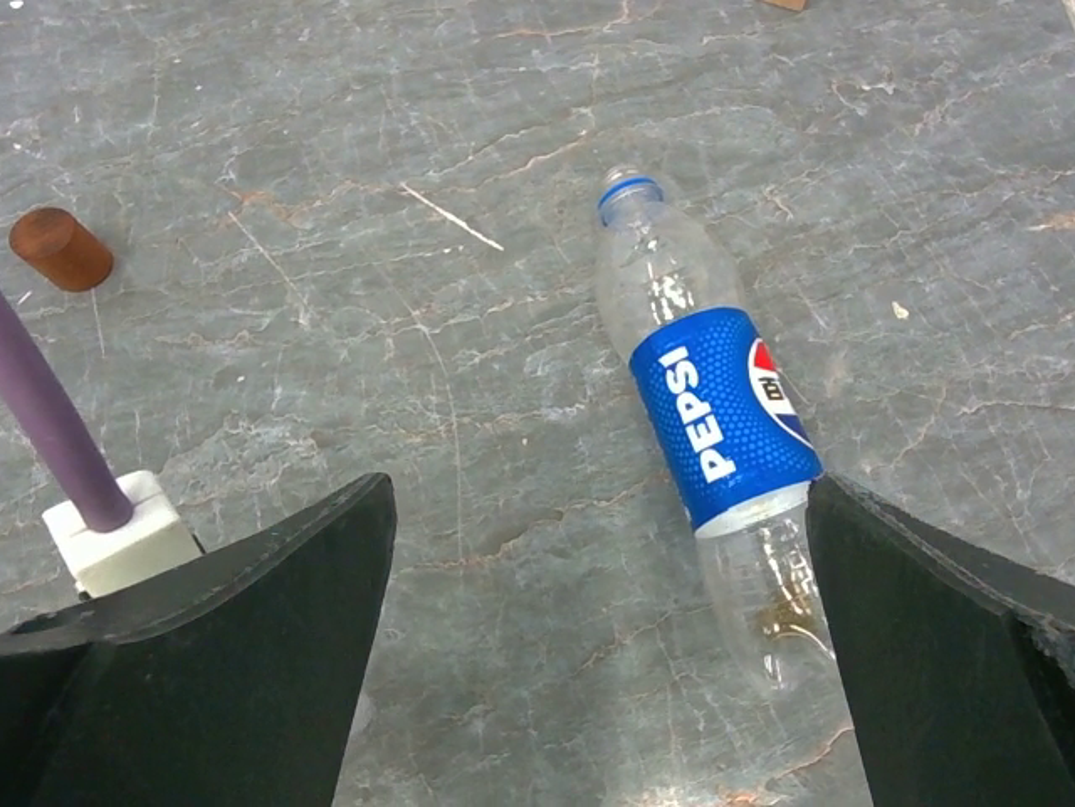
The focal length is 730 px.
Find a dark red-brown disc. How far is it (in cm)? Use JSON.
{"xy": [61, 247], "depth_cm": 33.0}
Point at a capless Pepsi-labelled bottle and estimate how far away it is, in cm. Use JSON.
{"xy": [724, 412], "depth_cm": 26.9}
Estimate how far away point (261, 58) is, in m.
0.41
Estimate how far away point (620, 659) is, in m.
0.29
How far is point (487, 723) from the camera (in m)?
0.28
